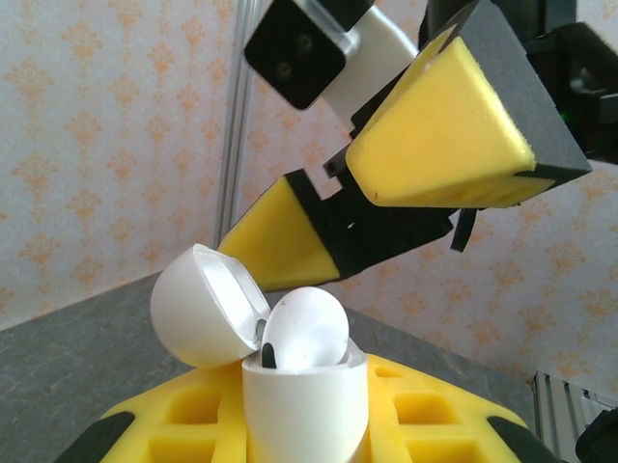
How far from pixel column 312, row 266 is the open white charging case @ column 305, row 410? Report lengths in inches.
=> 5.0
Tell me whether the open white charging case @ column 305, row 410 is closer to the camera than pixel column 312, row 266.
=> yes
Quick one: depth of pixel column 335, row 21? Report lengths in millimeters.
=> 160
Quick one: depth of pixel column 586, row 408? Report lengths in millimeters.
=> 601
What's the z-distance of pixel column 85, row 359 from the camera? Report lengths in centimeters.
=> 51.7
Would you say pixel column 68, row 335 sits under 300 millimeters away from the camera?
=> no
